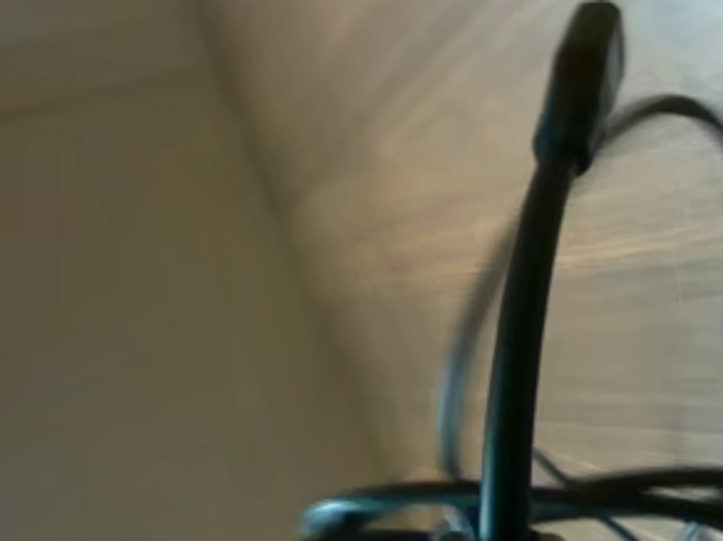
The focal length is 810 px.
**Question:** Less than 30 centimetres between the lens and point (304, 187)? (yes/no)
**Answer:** no

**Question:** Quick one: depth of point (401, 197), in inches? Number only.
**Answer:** 22.1

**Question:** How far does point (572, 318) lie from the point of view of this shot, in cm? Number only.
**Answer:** 41.5

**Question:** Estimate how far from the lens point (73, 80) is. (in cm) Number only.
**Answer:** 82.1

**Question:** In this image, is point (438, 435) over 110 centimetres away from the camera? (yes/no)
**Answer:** no

